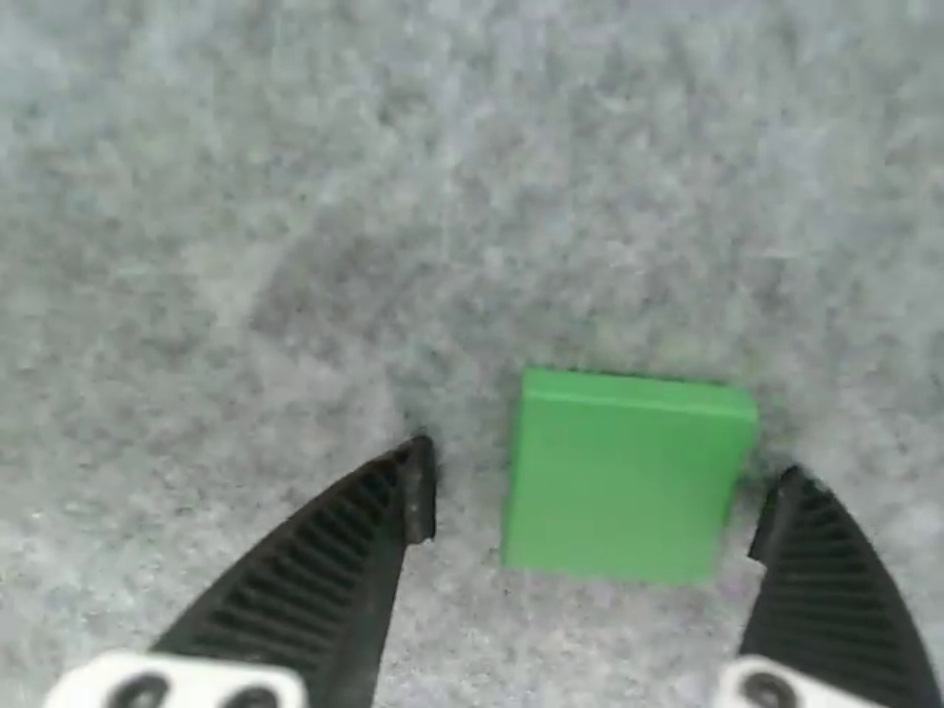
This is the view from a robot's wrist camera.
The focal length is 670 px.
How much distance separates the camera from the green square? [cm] 10.5
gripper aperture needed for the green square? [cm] 3.5
